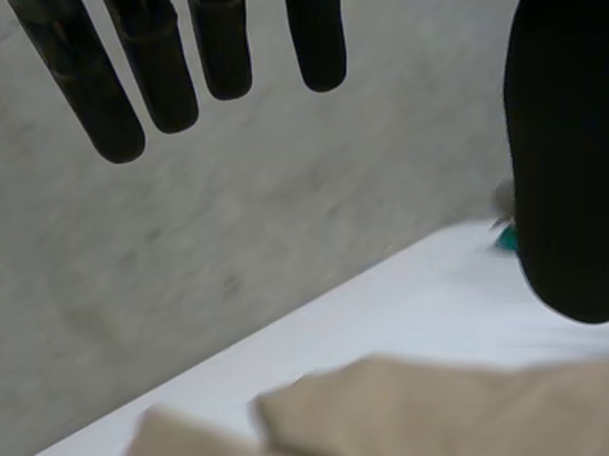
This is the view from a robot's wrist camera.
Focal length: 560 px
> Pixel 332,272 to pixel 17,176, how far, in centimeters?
It's about 44.5 centimeters.
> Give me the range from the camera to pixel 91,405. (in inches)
Roughly 24.0 inches.
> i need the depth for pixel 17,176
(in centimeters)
It's 58.1 centimeters away.
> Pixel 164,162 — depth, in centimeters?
68.5 centimeters from the camera.
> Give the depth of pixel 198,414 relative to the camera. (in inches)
About 21.0 inches.
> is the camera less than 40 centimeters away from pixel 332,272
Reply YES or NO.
NO.
